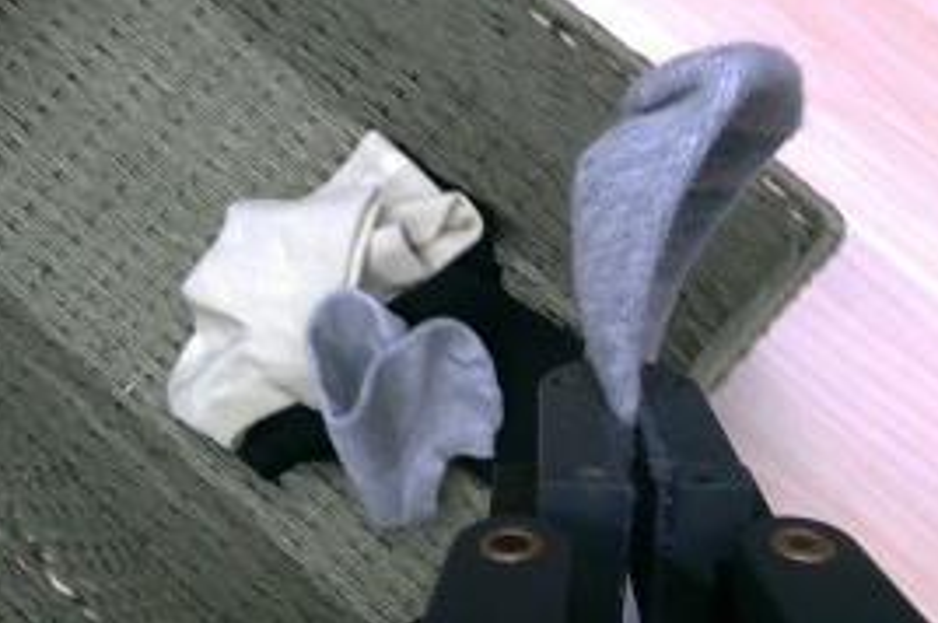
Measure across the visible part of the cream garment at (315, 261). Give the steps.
Actual span ≈ 14.5 cm
Endpoints: (171, 409), (411, 164)
Span in pixels = √((411 - 171)² + (409 - 164)²) = 343 px
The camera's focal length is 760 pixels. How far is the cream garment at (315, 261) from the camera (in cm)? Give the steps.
Distance from the camera = focal length × actual span / span in pixels = 760 × 14.5 / 343 = 32.1 cm
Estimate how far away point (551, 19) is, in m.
0.242
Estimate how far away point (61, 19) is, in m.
0.366
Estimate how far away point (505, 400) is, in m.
0.309
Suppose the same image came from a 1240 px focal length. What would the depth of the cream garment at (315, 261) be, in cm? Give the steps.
Distance from the camera = focal length × actual span / span in pixels = 1240 × 14.5 / 343 = 52.4 cm
